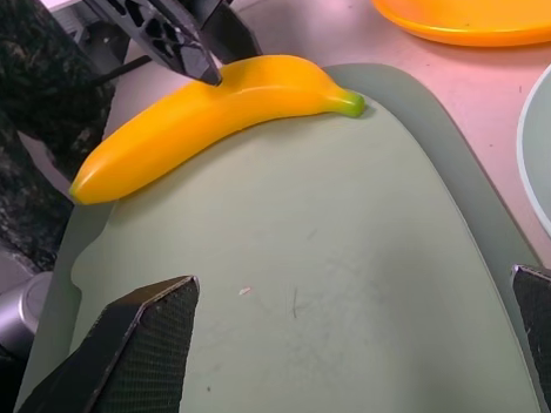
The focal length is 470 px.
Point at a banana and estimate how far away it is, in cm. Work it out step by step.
Location: (263, 88)
Endpoints: (83, 162), (329, 77)
Apparent size = √((329 − 83)² + (162 − 77)²) = 260 px
True size ≈ 13.7 cm
Depth = focal length × true size / apparent size = 470 × 13.7 / 260 = 24.8 cm
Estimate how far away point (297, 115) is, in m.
0.250
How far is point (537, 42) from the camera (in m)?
0.227
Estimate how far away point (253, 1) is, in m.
0.393
